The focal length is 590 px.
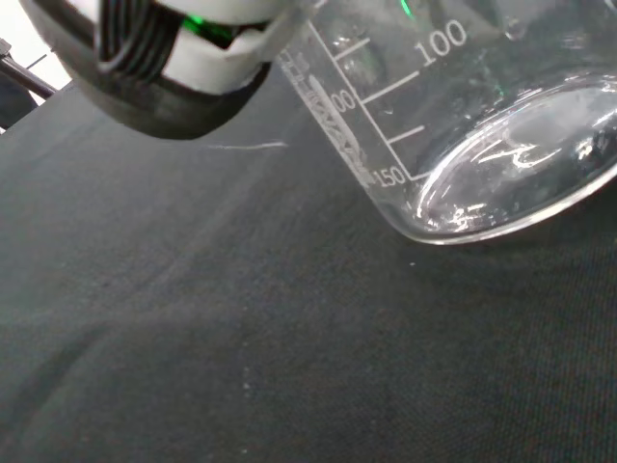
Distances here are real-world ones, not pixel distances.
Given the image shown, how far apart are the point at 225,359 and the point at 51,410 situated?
0.055 metres

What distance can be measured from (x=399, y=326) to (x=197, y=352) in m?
0.055

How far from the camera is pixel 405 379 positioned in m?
0.109

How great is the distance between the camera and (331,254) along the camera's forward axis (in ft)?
0.500

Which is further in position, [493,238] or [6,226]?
[6,226]

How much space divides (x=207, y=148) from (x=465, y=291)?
0.578 ft

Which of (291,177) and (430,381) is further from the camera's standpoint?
(291,177)

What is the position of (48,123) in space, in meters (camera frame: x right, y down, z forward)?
(-0.234, -0.097, 0.531)

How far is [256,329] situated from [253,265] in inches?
1.12

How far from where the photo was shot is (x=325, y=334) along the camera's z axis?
12.9 centimetres

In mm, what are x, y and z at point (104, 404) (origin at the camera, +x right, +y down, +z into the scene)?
(-52, 43, 149)

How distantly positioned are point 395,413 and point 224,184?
0.139 m

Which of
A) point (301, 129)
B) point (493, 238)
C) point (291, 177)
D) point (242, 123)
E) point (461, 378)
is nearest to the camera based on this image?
point (461, 378)

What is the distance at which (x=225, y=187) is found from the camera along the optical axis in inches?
8.73

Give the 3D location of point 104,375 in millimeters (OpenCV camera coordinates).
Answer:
(-55, 39, 159)

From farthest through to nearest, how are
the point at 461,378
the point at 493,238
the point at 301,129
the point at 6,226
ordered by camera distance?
the point at 6,226
the point at 301,129
the point at 493,238
the point at 461,378

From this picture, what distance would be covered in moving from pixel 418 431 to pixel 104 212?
0.205 m

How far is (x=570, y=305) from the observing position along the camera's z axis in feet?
0.342

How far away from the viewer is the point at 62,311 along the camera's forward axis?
205 mm

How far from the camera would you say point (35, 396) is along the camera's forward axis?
0.552ft

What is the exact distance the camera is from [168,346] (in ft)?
0.510

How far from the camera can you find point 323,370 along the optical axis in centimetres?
12.0

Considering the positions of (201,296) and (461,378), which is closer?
(461,378)
